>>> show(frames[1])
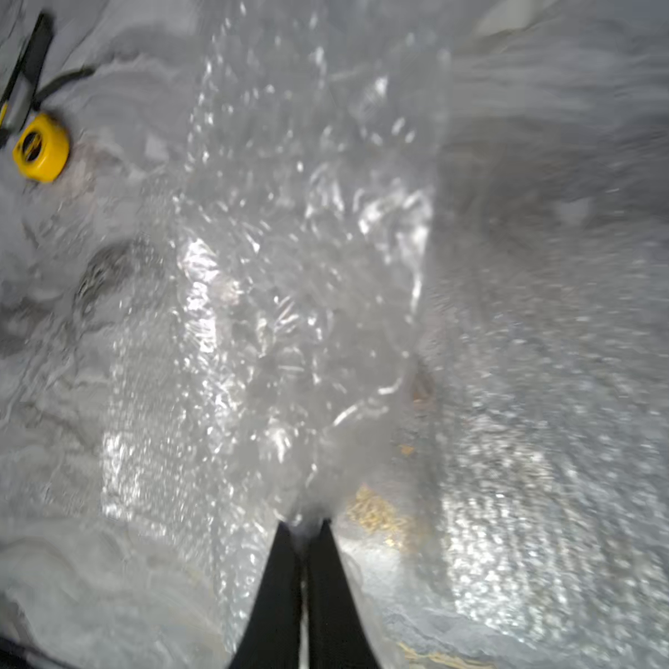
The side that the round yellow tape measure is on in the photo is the left.
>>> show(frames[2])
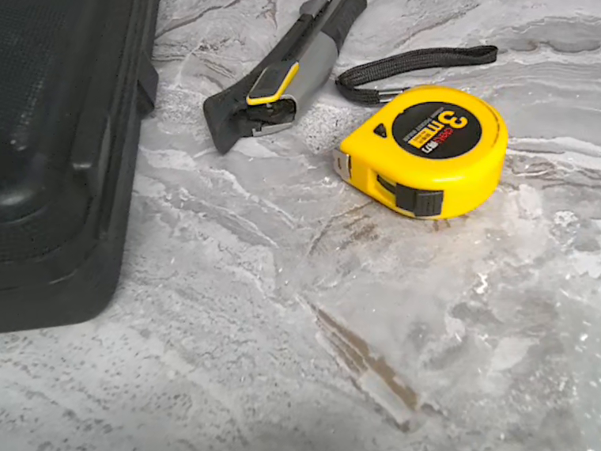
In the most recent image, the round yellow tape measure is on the right.
